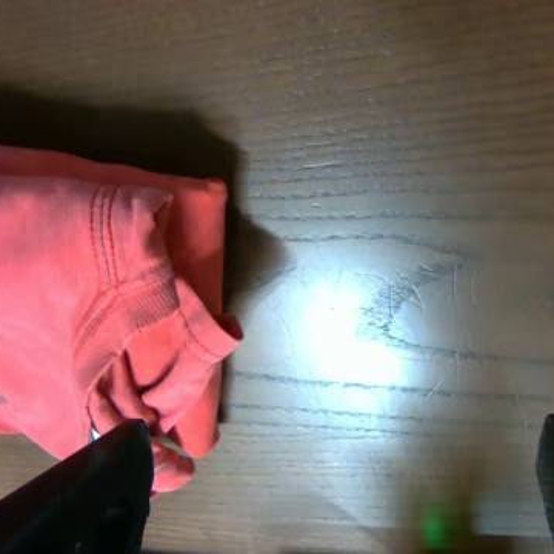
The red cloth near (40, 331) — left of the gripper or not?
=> yep
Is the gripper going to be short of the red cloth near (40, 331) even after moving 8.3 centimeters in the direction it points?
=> yep
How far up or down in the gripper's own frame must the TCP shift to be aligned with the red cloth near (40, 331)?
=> down: 3.7 centimeters
